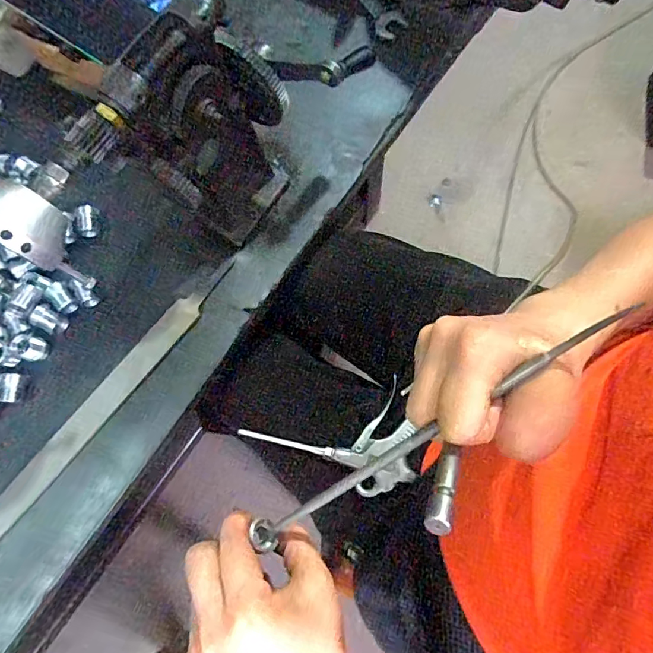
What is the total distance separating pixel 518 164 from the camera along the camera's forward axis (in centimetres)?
105.6

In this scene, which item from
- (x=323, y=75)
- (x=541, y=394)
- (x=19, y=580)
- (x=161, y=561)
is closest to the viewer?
(x=541, y=394)

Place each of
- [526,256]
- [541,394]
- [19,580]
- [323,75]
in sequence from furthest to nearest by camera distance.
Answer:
1. [526,256]
2. [19,580]
3. [323,75]
4. [541,394]

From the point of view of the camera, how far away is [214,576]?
25.8 centimetres

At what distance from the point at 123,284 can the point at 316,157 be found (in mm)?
211

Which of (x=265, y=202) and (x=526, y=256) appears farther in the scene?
(x=526, y=256)

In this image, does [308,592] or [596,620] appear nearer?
[596,620]

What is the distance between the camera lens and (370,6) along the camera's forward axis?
18.51 inches

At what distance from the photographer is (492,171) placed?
1.058 metres

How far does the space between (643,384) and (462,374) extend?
0.119 m

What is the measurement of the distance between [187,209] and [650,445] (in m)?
0.372

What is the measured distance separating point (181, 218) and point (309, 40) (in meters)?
0.245

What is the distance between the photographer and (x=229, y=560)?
0.260m

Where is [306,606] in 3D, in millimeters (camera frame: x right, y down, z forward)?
(-11, 152, 259)

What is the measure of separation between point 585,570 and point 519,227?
3.005 feet

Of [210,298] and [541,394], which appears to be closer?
[541,394]

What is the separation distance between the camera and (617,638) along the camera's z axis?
8.32 inches

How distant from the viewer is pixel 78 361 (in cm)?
39.9

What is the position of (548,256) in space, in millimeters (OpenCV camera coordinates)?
(511, -163, 1029)

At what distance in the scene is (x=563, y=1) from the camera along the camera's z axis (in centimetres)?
45.0

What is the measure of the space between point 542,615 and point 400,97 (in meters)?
0.443

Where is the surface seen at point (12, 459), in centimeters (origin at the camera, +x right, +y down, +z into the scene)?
(-24.8, 10.4, 37.6)

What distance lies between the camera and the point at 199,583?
257mm
